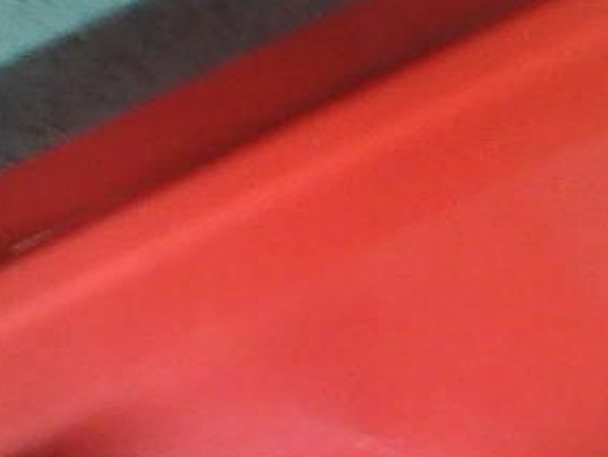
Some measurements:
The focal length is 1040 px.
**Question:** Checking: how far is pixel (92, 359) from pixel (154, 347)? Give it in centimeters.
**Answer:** 1.9

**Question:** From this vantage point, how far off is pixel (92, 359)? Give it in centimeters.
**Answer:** 30.2

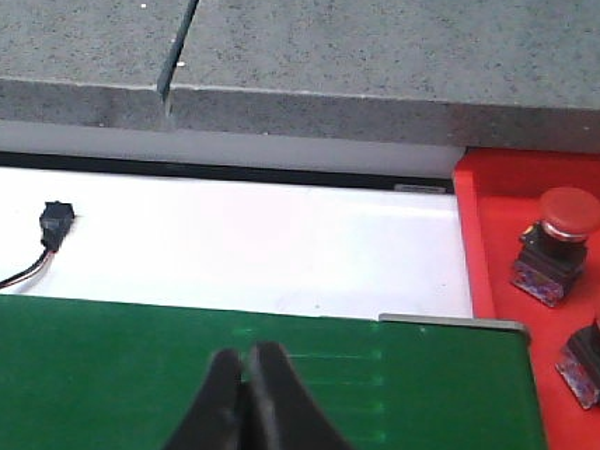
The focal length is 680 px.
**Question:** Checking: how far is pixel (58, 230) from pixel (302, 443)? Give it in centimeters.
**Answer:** 45.1

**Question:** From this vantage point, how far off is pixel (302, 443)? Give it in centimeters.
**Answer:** 8.3

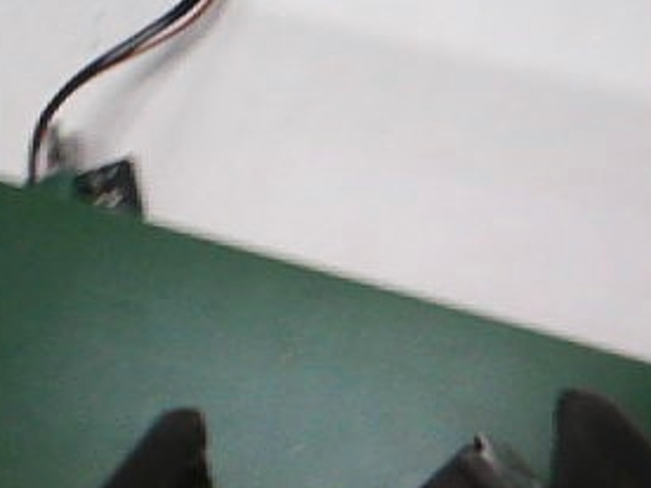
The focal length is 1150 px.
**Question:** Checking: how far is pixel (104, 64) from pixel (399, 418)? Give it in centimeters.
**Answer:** 15.2

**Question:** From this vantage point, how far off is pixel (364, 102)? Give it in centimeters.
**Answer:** 32.4

